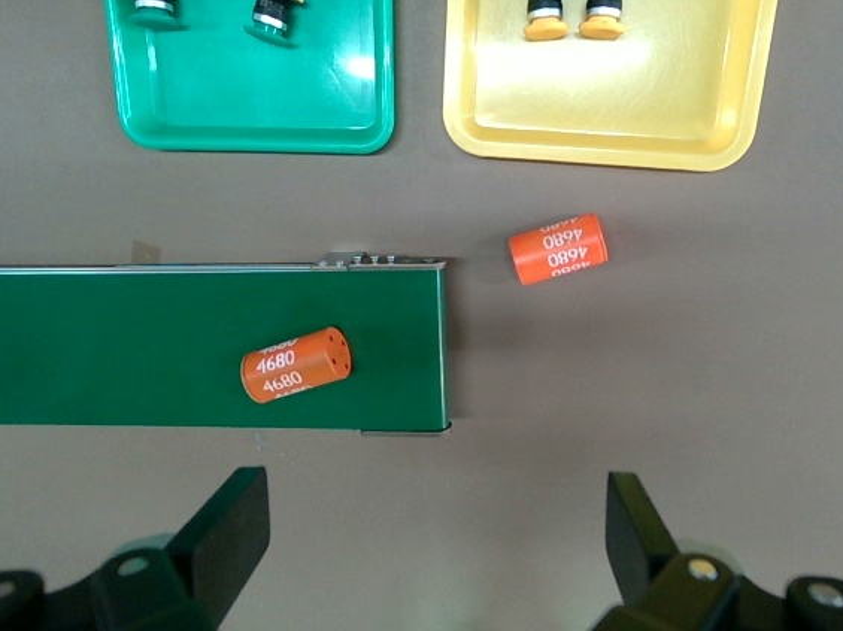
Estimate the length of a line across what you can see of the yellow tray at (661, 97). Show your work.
Actual span: about 27.1 cm
Edges: (446, 32), (768, 44)
Span in the image = sqrt((768 - 446)^2 + (44 - 32)^2) = 322 px
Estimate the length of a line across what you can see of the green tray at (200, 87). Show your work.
Actual span: about 25.2 cm
Edges: (108, 34), (391, 34)
Span in the image = 391 - 108 = 283 px
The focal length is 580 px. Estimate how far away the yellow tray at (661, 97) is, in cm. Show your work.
Depth = focal length * actual span / span in the image = 580 * 27.1 / 322 = 48.8 cm
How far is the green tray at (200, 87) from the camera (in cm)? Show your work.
Depth = focal length * actual span / span in the image = 580 * 25.2 / 283 = 51.6 cm
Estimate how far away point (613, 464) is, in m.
0.59
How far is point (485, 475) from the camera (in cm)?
60.6
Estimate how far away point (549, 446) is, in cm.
59.4
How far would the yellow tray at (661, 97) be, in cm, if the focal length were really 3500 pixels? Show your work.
Depth = focal length * actual span / span in the image = 3500 * 27.1 / 322 = 294.6 cm
